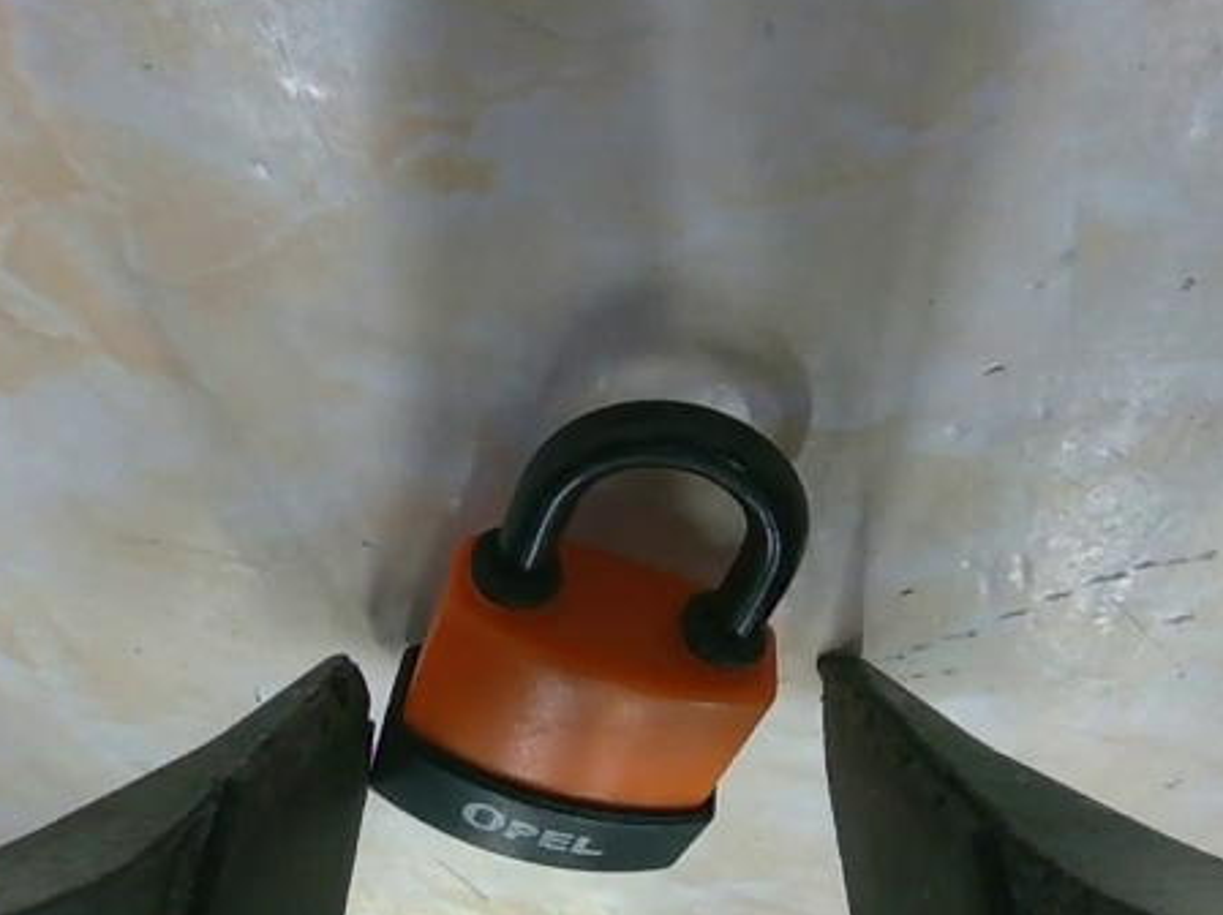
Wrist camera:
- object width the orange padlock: 4.0 cm
